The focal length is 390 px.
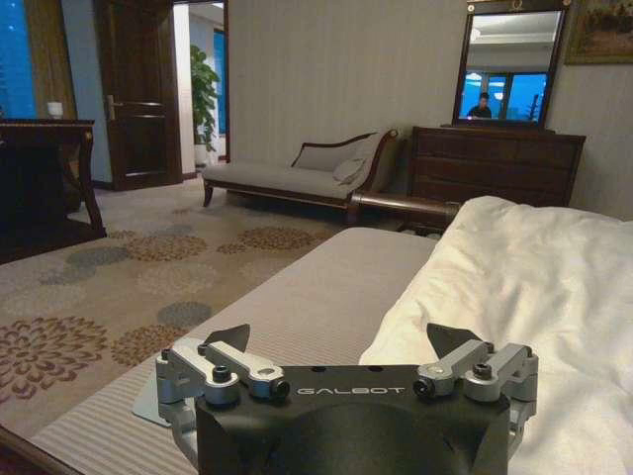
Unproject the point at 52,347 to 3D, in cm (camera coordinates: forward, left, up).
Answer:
(147.7, 101.4, -40.1)

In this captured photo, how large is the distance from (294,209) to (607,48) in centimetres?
271.3

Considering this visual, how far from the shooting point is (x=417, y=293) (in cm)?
64.3

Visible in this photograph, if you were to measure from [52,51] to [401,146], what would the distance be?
3527mm

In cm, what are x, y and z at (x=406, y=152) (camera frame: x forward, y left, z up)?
(322.9, -72.4, 74.4)

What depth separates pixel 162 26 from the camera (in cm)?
410.6

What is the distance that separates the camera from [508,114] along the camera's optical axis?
3.105 m

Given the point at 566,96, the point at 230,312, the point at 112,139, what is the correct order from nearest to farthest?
the point at 230,312 → the point at 566,96 → the point at 112,139

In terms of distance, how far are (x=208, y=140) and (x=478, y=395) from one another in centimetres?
567.6

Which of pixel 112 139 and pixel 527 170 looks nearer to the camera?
pixel 527 170

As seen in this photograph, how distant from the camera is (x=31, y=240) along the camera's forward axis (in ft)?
7.858

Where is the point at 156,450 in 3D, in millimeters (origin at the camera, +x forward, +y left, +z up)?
(541, 226, -291)

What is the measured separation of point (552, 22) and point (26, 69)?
4552mm

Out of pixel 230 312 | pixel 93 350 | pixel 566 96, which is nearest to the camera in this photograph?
pixel 230 312

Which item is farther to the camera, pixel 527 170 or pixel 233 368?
pixel 527 170

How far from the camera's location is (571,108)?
295.0 centimetres

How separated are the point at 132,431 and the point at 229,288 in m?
1.496

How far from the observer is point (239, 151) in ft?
13.879

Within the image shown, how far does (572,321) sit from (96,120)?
4.395 metres

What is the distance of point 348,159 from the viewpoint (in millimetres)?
3315

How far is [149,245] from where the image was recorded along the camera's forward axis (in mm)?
2582

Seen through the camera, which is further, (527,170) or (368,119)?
(368,119)

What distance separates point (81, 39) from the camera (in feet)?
12.111
